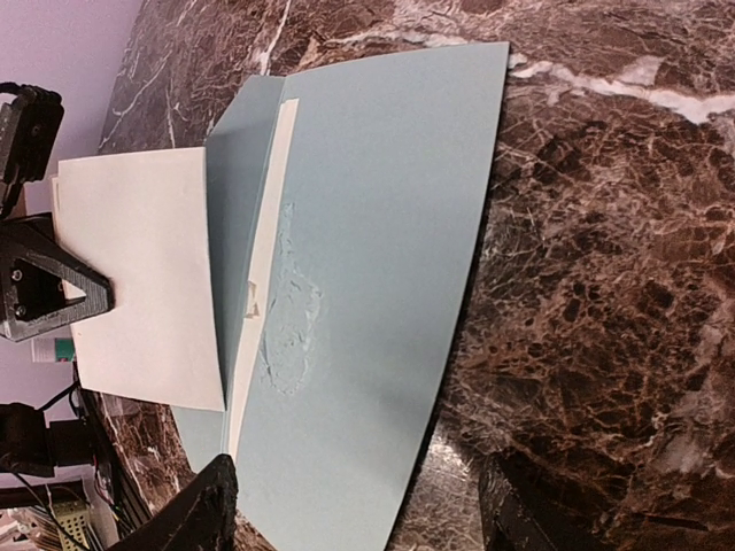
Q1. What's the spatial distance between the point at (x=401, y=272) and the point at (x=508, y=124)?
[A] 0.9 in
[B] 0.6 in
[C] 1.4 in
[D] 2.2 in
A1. D

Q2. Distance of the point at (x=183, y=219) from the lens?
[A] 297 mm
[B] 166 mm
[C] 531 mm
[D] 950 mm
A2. B

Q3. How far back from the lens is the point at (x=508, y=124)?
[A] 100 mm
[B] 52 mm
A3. A

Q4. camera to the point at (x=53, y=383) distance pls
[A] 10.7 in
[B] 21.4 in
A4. B

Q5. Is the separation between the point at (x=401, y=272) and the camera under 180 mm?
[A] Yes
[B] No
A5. A

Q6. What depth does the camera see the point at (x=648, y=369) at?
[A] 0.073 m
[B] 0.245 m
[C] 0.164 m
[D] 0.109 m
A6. A

